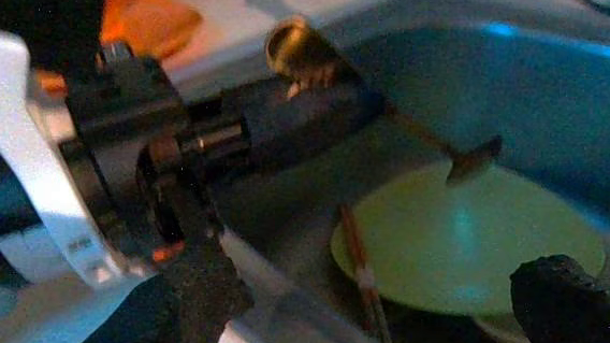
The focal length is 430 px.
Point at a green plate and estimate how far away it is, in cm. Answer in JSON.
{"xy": [445, 247], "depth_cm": 37.5}
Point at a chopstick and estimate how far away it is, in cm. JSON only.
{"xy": [376, 319], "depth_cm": 33.2}
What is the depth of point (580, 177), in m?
0.393
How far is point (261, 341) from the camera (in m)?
0.157
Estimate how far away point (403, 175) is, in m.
0.445
